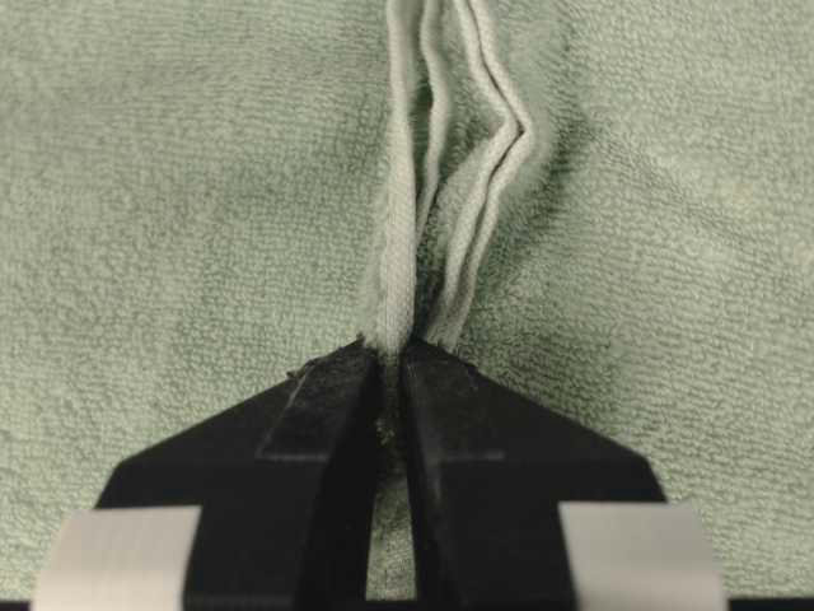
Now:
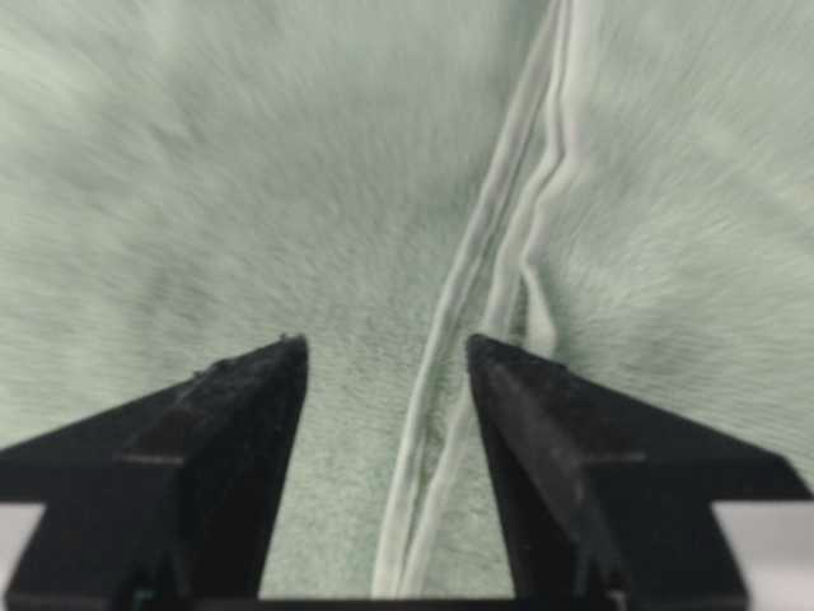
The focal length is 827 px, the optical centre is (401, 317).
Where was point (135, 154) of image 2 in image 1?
out of view
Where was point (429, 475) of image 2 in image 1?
hidden
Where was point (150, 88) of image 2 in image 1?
out of view
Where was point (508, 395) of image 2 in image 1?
on the gripper
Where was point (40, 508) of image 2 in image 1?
on the gripper
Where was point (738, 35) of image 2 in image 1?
out of view
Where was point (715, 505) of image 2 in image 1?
on the gripper
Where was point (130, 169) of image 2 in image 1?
out of view
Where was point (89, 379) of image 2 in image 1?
out of view
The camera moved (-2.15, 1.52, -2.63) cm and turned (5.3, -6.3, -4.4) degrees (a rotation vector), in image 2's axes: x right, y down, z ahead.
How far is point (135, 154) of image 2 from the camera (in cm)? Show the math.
Same point in image 1: out of view, so can't triangulate
Estimated depth ~ 25.4 cm
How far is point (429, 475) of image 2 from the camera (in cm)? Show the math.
Same point in image 1: hidden, so can't triangulate
Estimated depth ~ 21.4 cm
